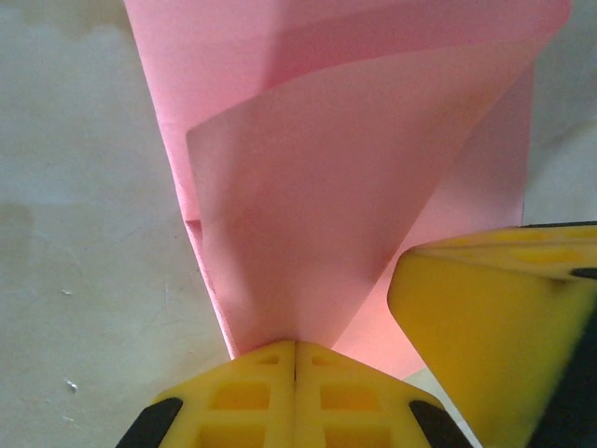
What distance is the spot at pixel (520,172) from the camera at? Answer in a sentence. Answer: From the viewpoint of this photo, the spot at pixel (520,172) is 109 mm away.
Distance of the spot at pixel (99,91) from the lens? Answer in a sentence. Answer: Seen from the camera, the spot at pixel (99,91) lies at a depth of 60 mm.
What's the camera depth reading for the spot at pixel (434,59)? Answer in a sentence. Answer: The distance from the camera to the spot at pixel (434,59) comes out to 83 mm.
The spot at pixel (20,302) is less than 130 mm from camera, true? Answer: Yes.
